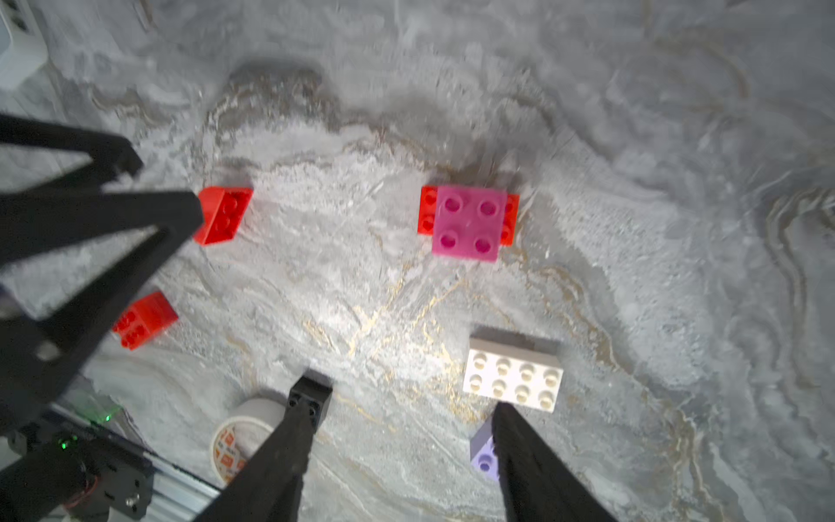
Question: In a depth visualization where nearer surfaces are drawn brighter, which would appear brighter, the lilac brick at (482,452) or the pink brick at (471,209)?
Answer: the pink brick

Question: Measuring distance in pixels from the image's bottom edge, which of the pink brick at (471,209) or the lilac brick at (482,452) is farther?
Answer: the pink brick

